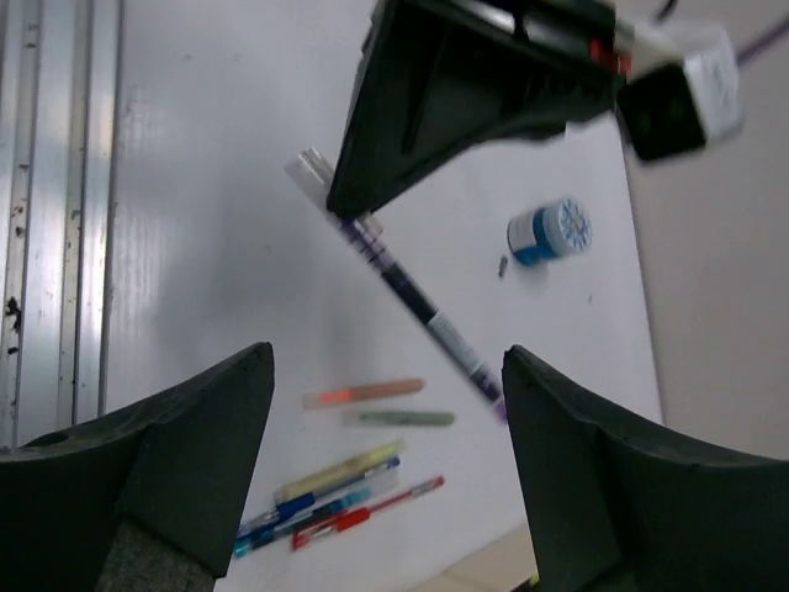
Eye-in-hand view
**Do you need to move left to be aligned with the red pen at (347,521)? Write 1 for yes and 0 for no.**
1

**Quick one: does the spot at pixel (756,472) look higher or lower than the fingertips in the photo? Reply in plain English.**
The spot at pixel (756,472) is lower in the photo.

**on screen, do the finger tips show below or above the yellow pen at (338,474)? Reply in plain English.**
In the shot, the finger tips are above the yellow pen at (338,474).

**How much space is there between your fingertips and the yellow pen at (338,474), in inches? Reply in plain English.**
Measured at the fingertips, my distance to the yellow pen at (338,474) is 10.5 in.

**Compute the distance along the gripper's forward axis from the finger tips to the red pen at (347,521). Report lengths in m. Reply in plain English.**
Along where the gripper points, the separation between its tips and the red pen at (347,521) is 0.025 m.

